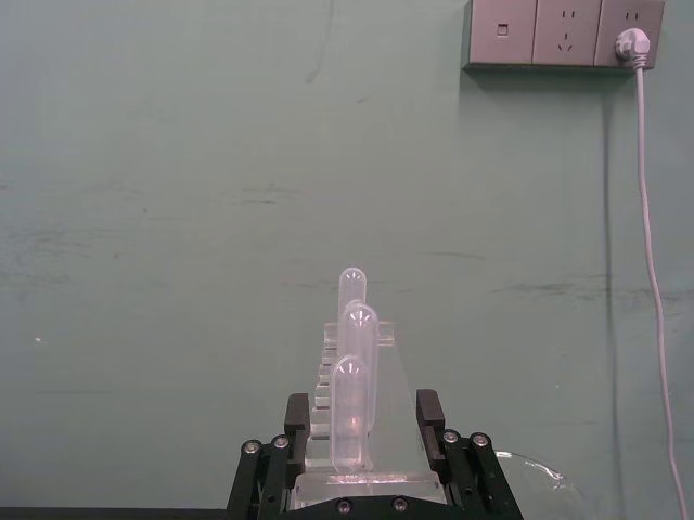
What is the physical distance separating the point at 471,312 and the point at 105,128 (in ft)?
1.920

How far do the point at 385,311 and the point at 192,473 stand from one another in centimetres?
42.0

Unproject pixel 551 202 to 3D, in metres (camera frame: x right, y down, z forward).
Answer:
(0.307, -0.088, 0.632)

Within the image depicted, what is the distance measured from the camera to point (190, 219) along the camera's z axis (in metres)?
0.608

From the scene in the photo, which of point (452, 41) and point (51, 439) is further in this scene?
point (51, 439)

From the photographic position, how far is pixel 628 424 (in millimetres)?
706

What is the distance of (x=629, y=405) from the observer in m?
0.699

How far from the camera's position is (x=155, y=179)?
59.8 cm

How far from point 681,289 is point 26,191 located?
0.990 meters

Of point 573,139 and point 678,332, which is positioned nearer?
point 573,139

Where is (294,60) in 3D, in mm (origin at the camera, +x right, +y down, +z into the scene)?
(-70, -277, 586)

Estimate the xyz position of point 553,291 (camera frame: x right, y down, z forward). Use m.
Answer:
(0.321, 0.048, 0.655)

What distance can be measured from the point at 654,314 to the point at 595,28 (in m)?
0.439

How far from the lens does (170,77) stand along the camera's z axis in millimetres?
581

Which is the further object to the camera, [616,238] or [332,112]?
[616,238]

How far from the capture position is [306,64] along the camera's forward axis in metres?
0.587

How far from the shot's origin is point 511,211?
2.067 ft

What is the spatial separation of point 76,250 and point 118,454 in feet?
1.105

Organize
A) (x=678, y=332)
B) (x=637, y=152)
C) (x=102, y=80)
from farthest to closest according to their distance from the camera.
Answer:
(x=678, y=332) > (x=637, y=152) > (x=102, y=80)

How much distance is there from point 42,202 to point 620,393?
3.081ft

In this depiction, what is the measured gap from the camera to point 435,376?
66.0cm

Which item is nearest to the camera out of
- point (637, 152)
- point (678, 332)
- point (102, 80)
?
point (102, 80)

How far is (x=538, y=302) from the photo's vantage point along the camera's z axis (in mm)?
655
